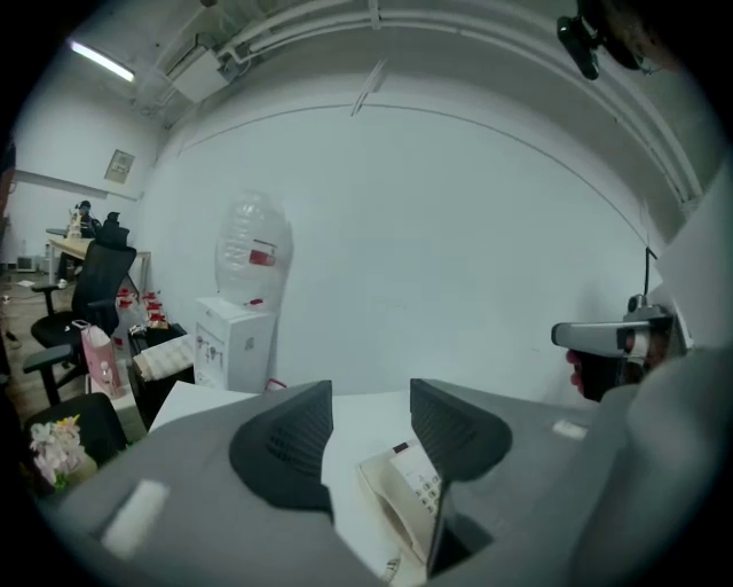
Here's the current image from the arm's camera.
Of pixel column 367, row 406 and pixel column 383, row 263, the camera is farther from pixel column 383, row 263.
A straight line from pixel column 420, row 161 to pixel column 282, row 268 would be 33.5 inches long.
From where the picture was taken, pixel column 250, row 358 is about 27.2 inches away.
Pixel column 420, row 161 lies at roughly 26.7 inches from the camera.
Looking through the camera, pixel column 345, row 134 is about 29.1 inches away.
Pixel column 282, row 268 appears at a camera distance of 31.6 inches.
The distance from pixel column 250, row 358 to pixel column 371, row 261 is 28.3 inches.
